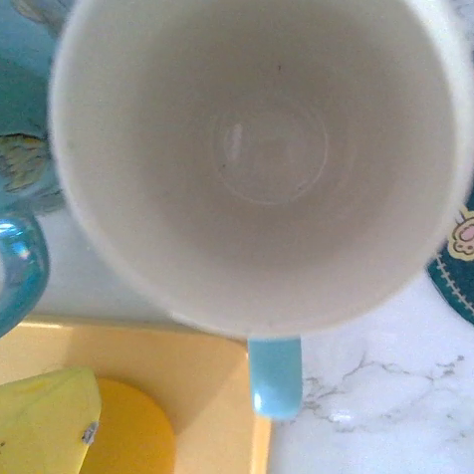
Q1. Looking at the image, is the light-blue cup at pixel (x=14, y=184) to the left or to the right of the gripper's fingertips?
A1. left

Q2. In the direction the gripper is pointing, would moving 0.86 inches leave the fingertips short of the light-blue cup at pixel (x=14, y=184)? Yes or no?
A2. Yes

